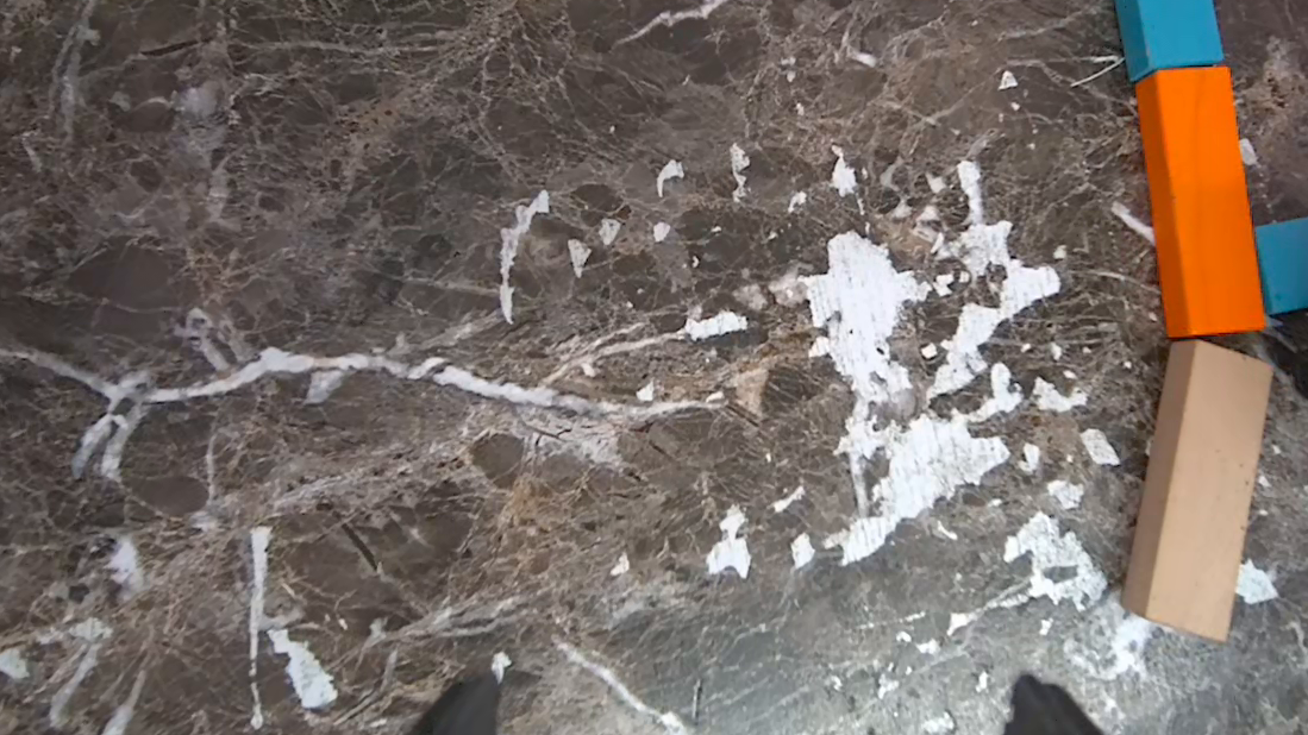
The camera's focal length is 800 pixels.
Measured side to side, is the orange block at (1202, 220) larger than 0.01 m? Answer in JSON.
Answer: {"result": true}
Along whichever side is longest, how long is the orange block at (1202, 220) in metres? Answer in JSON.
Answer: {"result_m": 0.088}
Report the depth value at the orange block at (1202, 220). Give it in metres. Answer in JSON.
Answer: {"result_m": 0.279}
